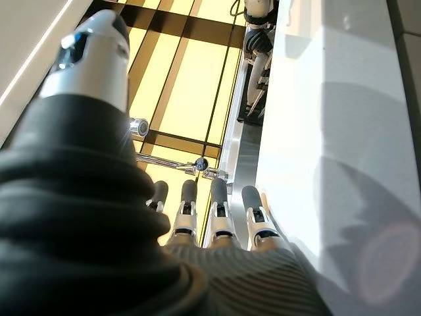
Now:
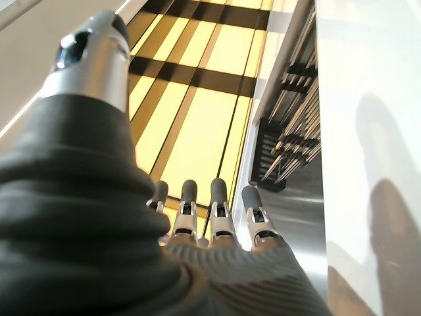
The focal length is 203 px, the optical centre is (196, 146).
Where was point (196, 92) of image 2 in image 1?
[188, 44]
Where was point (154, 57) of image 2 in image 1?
[144, 5]
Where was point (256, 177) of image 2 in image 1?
[243, 113]
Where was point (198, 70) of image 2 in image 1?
[189, 19]
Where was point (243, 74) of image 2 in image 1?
[234, 22]
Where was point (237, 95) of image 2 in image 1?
[227, 46]
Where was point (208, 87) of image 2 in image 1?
[199, 38]
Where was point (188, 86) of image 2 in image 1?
[180, 38]
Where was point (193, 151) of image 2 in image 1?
[188, 100]
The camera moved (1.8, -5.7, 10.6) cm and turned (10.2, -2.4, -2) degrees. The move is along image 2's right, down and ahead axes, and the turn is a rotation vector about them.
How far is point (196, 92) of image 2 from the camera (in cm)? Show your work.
Match in image 1: (188, 44)
Lens distortion: small
Corrected for the turn = (188, 44) rotated by (-10.2, 2.4, 2) degrees = (199, 86)
Disparity in y = 86 - 92 = -6 px, too small to triangulate
Depth by eye ≈ 93.1 cm
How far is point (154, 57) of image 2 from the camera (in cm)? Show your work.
Match in image 1: (144, 5)
Lens distortion: small
Corrected for the turn = (144, 5) rotated by (-10.2, 2.4, 2) degrees = (161, 53)
Disparity in x = 161 - 154 = 7 px, too small to triangulate
Depth by eye ≈ 97.7 cm
